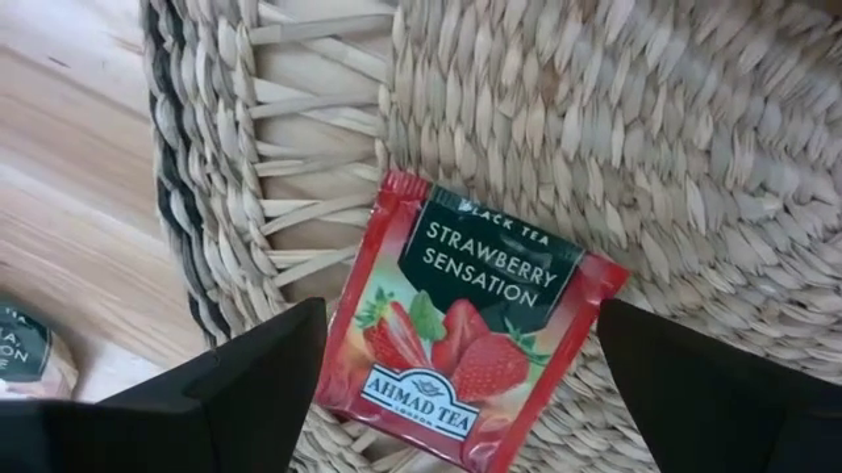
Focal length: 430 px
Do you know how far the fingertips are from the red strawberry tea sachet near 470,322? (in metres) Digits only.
0.003

